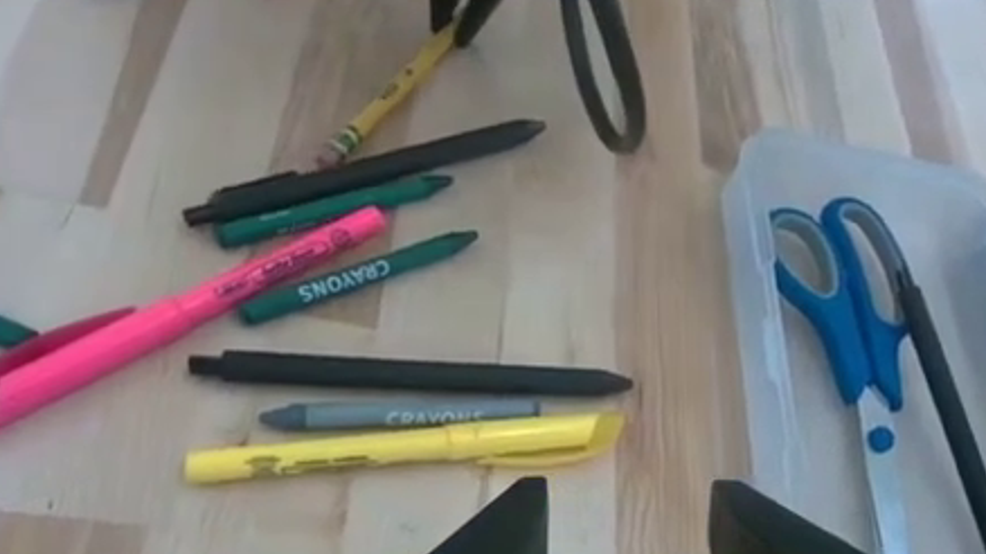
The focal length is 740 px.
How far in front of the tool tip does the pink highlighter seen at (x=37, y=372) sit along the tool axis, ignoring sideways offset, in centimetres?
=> 9.1 centimetres.
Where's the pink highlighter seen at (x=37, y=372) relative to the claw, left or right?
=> Left.
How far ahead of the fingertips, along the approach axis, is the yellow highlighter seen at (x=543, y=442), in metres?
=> 0.123 metres.
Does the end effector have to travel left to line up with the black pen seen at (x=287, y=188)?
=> Yes.
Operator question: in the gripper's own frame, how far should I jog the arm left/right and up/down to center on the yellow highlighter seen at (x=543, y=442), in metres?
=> Left by 0.018 metres; down by 0.048 metres.
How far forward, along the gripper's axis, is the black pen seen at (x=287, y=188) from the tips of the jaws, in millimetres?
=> 164 millimetres.
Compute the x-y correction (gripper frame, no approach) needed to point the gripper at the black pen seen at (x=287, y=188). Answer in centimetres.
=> Left by 10.7 centimetres; up by 3.0 centimetres.
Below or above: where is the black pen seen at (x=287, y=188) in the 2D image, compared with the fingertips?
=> Above.
